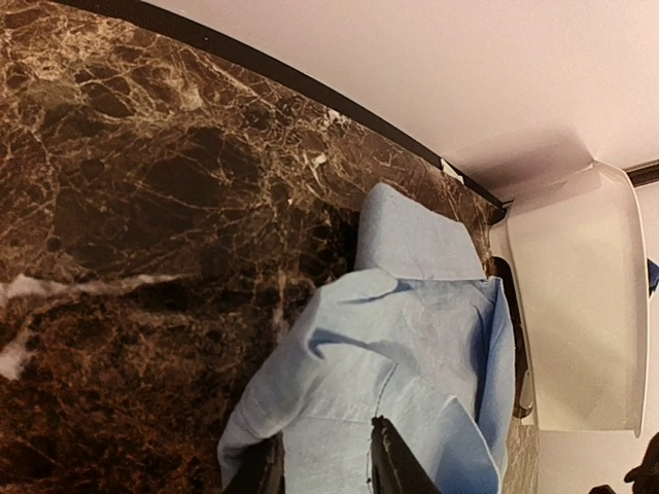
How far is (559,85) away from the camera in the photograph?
211mm

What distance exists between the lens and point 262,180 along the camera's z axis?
0.117 meters

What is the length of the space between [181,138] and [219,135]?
0.015m

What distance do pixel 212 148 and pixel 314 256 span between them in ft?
0.174

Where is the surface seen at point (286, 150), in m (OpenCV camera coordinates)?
(-0.013, -0.037, 0.130)

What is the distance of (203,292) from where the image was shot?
3.57 inches

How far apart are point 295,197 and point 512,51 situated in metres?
0.170

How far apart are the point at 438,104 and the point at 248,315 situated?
0.700 feet

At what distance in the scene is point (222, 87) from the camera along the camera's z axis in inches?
4.33

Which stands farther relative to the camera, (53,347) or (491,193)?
(491,193)

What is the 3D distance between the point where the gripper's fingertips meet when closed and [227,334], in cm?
4.1

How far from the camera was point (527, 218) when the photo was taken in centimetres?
33.6

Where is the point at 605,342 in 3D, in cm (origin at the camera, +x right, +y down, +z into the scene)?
(31.1, 10.2, 28.7)

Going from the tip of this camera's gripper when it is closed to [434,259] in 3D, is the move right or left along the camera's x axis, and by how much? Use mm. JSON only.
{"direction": "right", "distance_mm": 54}

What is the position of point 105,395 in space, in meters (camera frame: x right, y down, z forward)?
(-0.048, 0.033, 0.064)

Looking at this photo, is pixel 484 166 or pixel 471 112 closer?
pixel 471 112

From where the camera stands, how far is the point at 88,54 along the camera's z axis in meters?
0.073

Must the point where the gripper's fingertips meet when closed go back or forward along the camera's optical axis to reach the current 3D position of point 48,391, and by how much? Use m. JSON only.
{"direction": "back", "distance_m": 0.038}

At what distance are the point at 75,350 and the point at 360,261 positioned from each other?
0.100m

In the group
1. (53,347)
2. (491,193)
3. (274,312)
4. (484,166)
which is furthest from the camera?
(491,193)

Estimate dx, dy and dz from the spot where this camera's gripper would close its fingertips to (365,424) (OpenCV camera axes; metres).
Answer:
(0.015, 0.014, 0.031)

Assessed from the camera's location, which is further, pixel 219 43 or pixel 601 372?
pixel 601 372

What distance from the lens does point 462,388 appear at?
0.191 m

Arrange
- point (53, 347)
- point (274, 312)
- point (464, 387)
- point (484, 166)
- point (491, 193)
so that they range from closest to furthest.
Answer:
1. point (53, 347)
2. point (274, 312)
3. point (464, 387)
4. point (484, 166)
5. point (491, 193)

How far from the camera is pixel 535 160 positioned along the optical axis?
1.284ft

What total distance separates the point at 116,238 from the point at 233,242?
0.036m

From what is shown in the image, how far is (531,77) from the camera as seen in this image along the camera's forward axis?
0.659 feet
